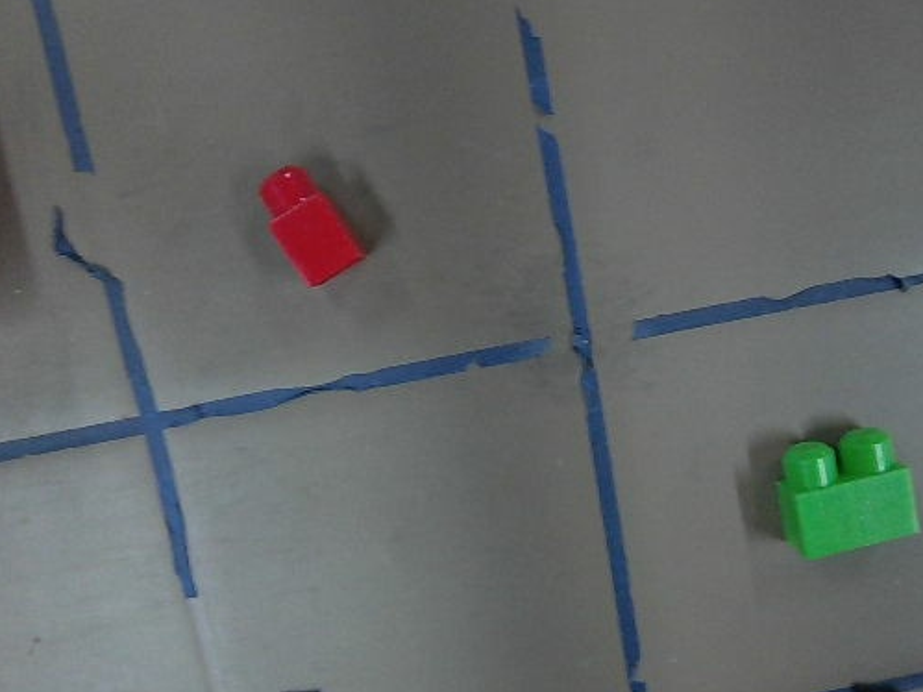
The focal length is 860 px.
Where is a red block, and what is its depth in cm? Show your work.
Location: (311, 230)
Edge pixels: (273, 173), (338, 272)
Apparent size = sqrt((338 - 273)**2 + (272 - 173)**2) = 118 px
True size ~ 5.8 cm
Distance from the camera = focal length * true size / apparent size = 860 * 5.8 / 118 = 42.3 cm
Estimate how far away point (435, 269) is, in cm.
45.7
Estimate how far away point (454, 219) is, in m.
0.453
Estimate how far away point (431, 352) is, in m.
0.465
